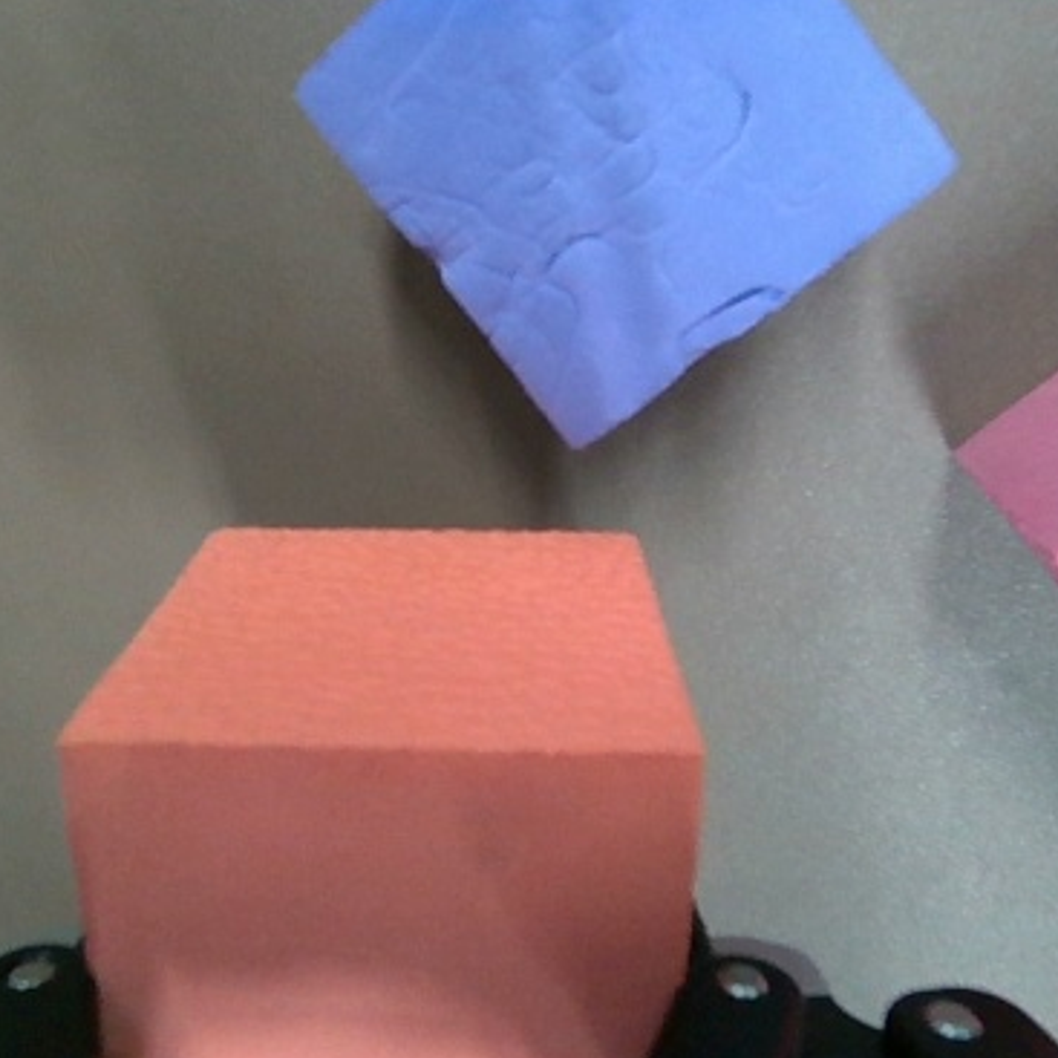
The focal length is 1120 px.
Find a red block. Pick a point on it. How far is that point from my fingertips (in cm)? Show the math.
Where the fingertips would meet: pixel (417, 910), depth ≈ 16.4 cm
Red block: pixel (393, 851), depth ≈ 10.1 cm
Forward = object depth - fingertip depth = 10.1 - 16.4 = -6.3 cm
Right of the fingertips ≈ 0.2 cm
Down from the fingertips ≈ -2.9 cm
Total distance = sqrt(forward^2 + right^2 + down^2) = sqrt((-6.3)^2 + 0.2^2 + (-2.9)^2) = 6.9 cm
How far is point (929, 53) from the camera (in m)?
0.180
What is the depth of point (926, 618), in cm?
20.4
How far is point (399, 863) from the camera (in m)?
0.101
